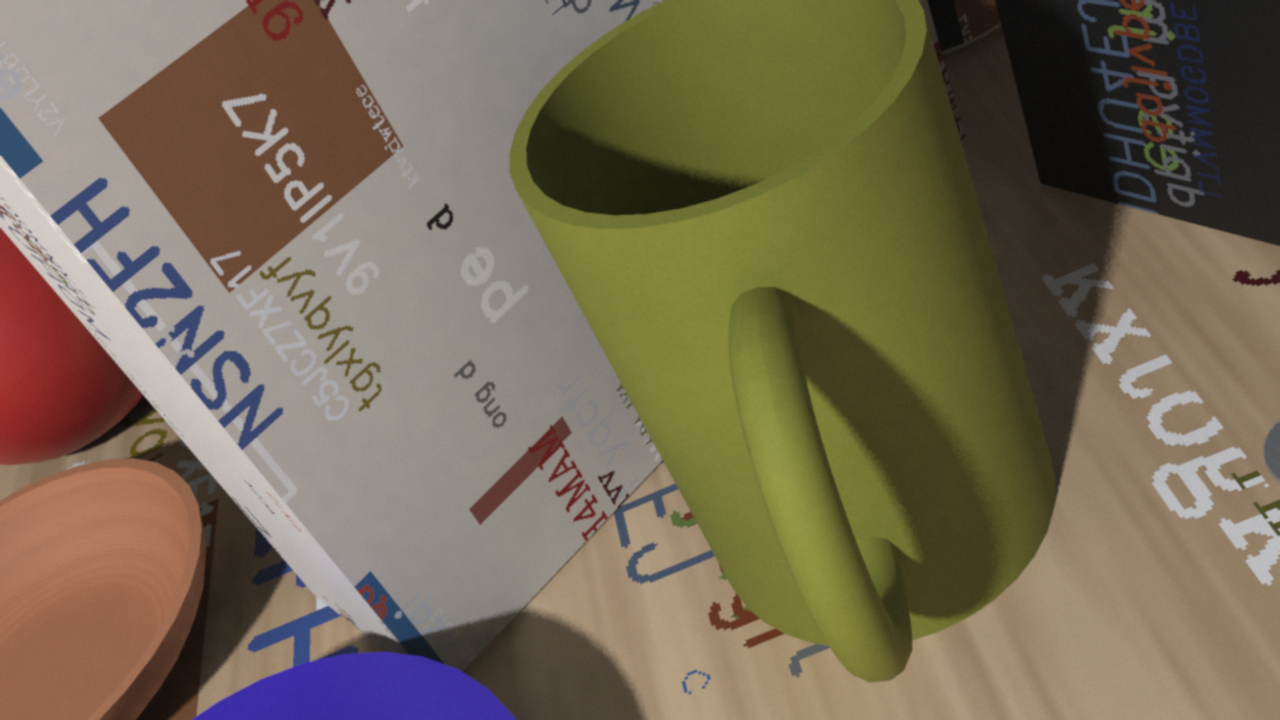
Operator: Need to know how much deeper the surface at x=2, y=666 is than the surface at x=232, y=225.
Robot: 116 millimetres
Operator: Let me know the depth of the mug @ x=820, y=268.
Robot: 200 millimetres
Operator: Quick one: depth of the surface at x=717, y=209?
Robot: 192 millimetres
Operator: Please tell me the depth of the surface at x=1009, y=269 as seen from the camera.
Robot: 316 millimetres
